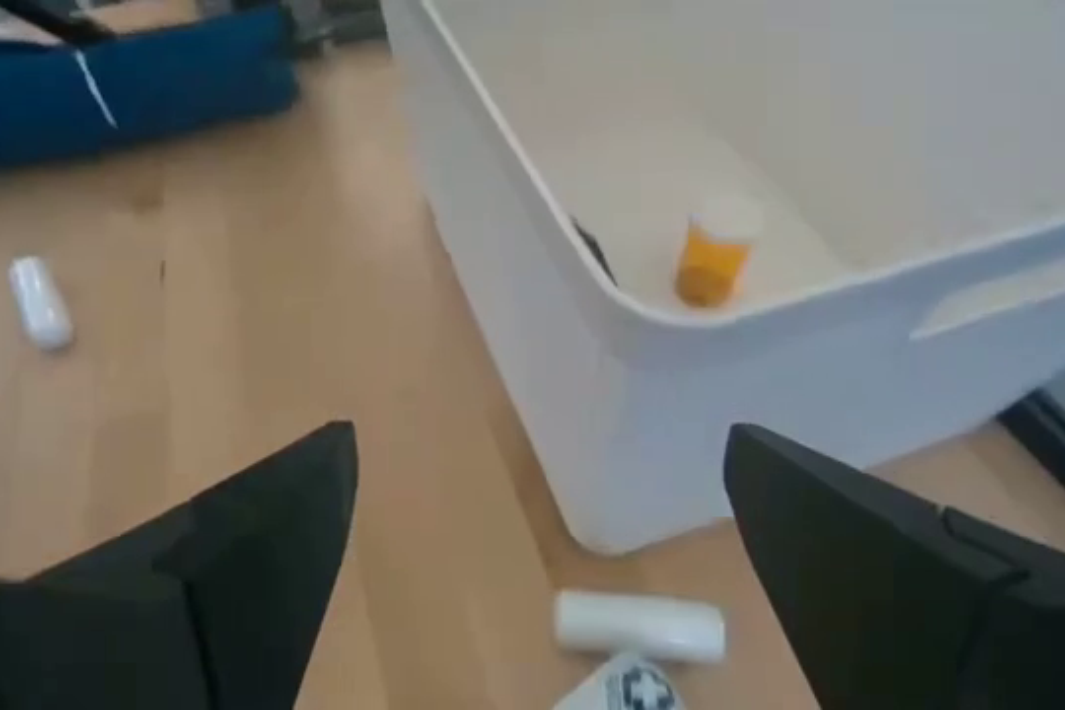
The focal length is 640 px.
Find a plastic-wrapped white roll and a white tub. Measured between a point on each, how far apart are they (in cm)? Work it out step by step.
Plastic-wrapped white roll: pixel (665, 628), depth ≈ 29.0 cm
White tub: pixel (902, 119), depth ≈ 37.4 cm
Gap across the image ≈ 31.3 cm
Depth gap = 37.4 - 29.0 = 8.4 cm
Total distance = √(gap across the image² + depth gap²) = √(31.3² + 8.4²) = 32.4 cm
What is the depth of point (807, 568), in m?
0.084
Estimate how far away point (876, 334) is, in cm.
19.2
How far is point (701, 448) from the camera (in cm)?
23.0
